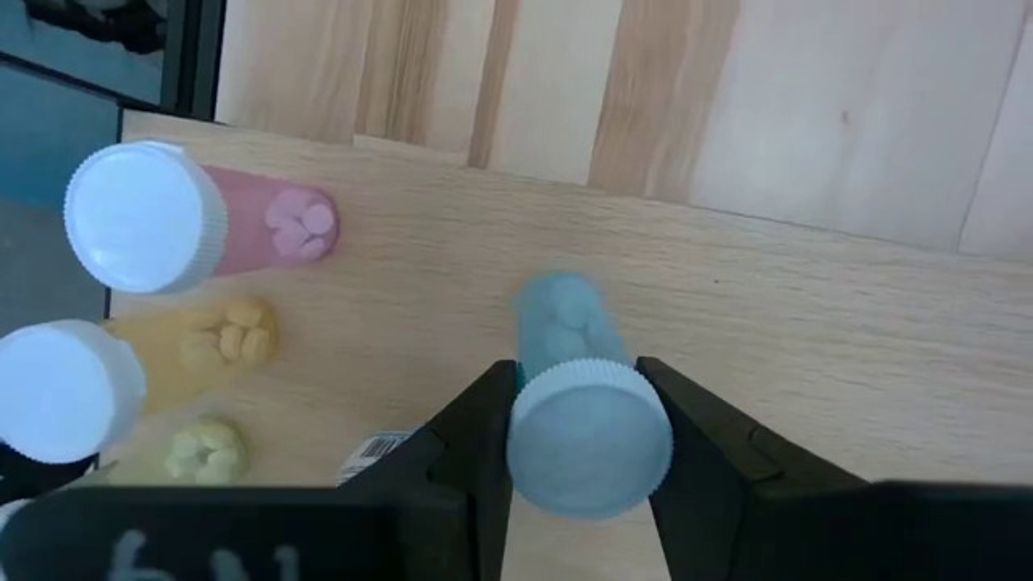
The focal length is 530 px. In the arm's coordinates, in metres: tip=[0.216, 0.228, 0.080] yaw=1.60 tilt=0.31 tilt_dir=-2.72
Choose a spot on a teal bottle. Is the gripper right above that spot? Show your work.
Teal bottle: pixel (577, 402)
Where the gripper would land: (574, 384)
Error right in the picture ≈ 0.001 m
Error up in the picture ≈ 0.005 m (as if seen from straight overhead; perspective puts the point's pixel below the landing spot)
Picture right, in the arm's axes = (cos(yaw), sin(yaw)) = (cos(1.60), sin(1.60)) = (-0.029, 1.000)
Picture up, in the arm's axes = (-sin(yaw), cos(yaw)) = (-1.000, -0.029)
Move = error right · picture right + error up · picture up = 0.001 · (-0.029, 1.000) + 0.005 · (-1.000, -0.029) = (-0.005, 0.001) m
New position = tip + move = (0.216, 0.228) + (-0.005, 0.001) = (0.211, 0.229) m
Distance to move = √((-0.005)² + 0.001²) = 0.005 m
Lined up (within 0.02 m)? 0.005 < 0.02, so yes
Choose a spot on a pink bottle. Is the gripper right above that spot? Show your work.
Pink bottle: pixel (192, 221)
Where the gripper would land: (574, 384)
Error right in the picture ≈ -0.065 m
Error up in the picture ≈ 0.033 m
Picture right, in the arm's axes = (cos(yaw), sin(yaw)) = (cos(1.60), sin(1.60)) = (-0.029, 1.000)
Picture up, in the arm's axes = (-sin(yaw), cos(yaw)) = (-1.000, -0.029)
Move = error right · picture right + error up · picture up = -0.065 · (-0.029, 1.000) + 0.033 · (-1.000, -0.029) = (-0.031, -0.066) m
New position = tip + move = (0.216, 0.228) + (-0.031, -0.066) = (0.185, 0.162) m
Distance to move = √((-0.031)² + (-0.066)²) = 0.073 m
Lined up (within 0.02 m)? 0.073 ≥ 0.02, so no
